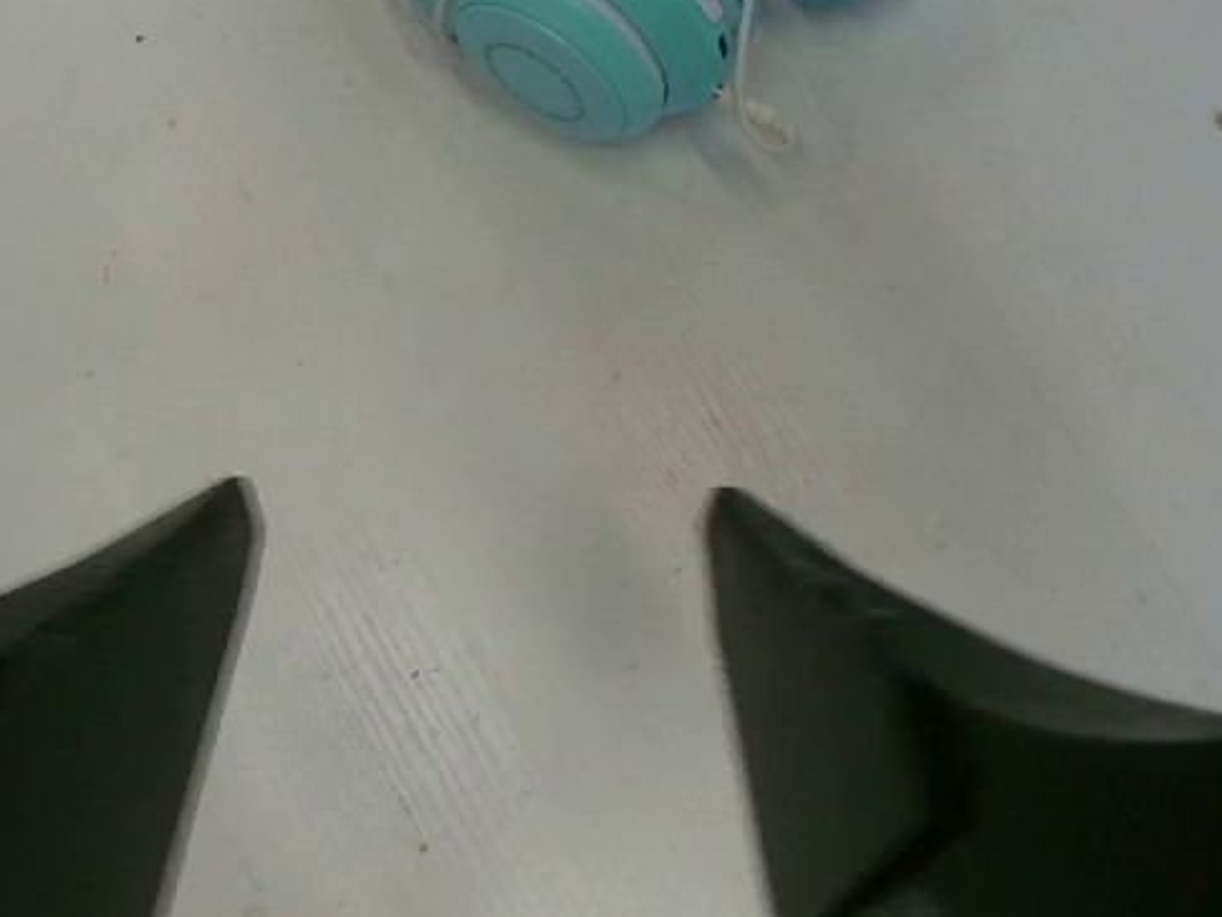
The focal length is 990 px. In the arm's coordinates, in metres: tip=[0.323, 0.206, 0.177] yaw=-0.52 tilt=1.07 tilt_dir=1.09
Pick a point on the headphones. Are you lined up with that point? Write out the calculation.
Headphones: at (597, 8)
Where the gripper would land if lowered straight down: (536, 550)
Error right in the image ≈ 0.019 m
Error up in the image ≈ 0.135 m
Image right, in the arm's axes = (cos(yaw), sin(yaw)) = (cos(-0.52), sin(-0.52)) = (0.868, -0.497)
Image up, in the arm's axes = (-sin(yaw), cos(yaw)) = (0.497, 0.868)
Move = error right × image right + error up × image up = 0.019 × (0.868, -0.497) + 0.135 × (0.497, 0.868) = (0.084, 0.108) m
Goal = tip + move = (0.323, 0.206) + (0.084, 0.108) = (0.407, 0.314) m
Length of the move = √(0.084² + 0.108²) = 0.137 m
Lined up (within 0.02 m)? 0.137 ≥ 0.02, so no
